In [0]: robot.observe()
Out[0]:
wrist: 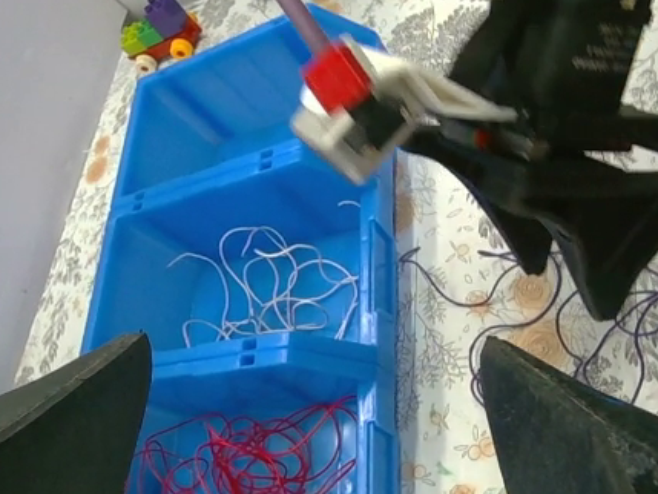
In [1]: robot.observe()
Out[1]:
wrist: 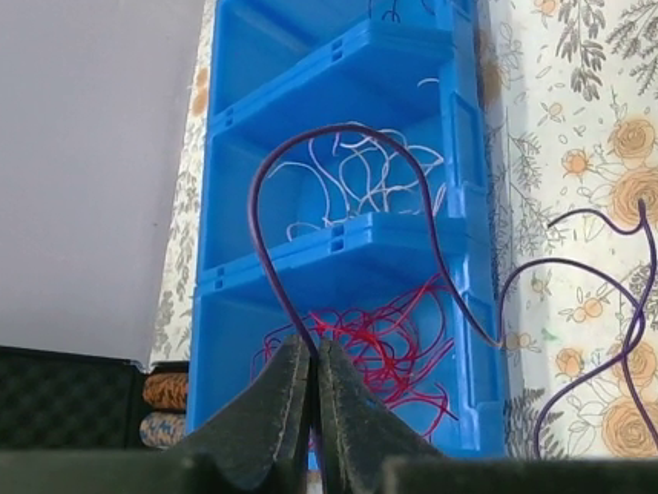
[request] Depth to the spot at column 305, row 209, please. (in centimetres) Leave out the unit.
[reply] 61.3
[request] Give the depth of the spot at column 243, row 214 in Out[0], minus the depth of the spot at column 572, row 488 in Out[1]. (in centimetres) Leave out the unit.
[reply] 48.1
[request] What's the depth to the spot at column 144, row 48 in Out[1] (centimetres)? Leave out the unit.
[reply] 84.7
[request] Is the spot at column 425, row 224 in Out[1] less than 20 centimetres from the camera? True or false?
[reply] False
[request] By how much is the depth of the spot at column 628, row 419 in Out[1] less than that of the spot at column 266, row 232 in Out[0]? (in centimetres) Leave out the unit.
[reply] 17.7
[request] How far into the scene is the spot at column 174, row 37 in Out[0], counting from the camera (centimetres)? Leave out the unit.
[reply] 77.6
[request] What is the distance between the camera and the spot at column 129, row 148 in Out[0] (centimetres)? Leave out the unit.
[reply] 56.5
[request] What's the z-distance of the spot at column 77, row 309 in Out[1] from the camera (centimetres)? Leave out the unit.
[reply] 73.0
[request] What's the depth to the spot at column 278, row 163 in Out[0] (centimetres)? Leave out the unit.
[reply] 45.4
